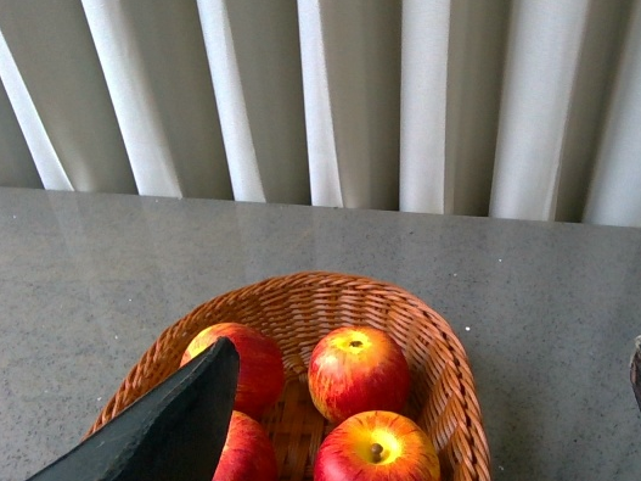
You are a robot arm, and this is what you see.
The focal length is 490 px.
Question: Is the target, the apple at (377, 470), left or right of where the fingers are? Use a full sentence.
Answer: For alignment with the apple at (377, 470), the direction of travel is left.

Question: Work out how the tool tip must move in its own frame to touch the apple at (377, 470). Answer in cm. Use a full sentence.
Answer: Measured from the fingertips in gripper coordinates, the apple at (377, 470) lies 1.3 centimeters to the left, 15.5 centimeters down and 8.5 centimeters forward.

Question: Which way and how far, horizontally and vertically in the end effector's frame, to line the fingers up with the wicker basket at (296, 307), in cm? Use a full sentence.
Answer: To center the wicker basket at (296, 307) on the tool axis, the gripper moves 8.7 centimeters to the left and 18.5 centimeters down.

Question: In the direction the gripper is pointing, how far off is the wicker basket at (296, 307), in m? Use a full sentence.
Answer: The wicker basket at (296, 307) lies ahead of the gripper tips, along the gripper axis, by 0.268 meters.

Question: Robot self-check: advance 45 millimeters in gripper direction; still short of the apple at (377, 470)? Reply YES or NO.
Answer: YES

